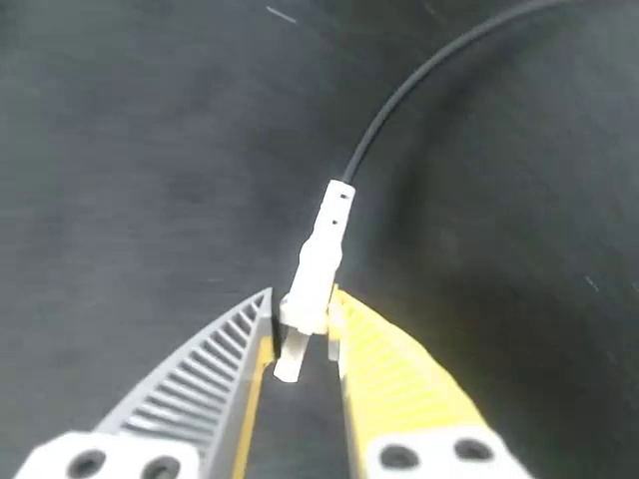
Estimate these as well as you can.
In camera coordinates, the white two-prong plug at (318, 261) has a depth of 0.12 m.
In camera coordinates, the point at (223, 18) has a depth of 0.15 m.
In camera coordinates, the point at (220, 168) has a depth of 0.15 m.
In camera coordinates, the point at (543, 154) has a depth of 0.14 m.
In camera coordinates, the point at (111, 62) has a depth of 0.15 m.
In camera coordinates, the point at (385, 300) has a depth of 0.15 m.
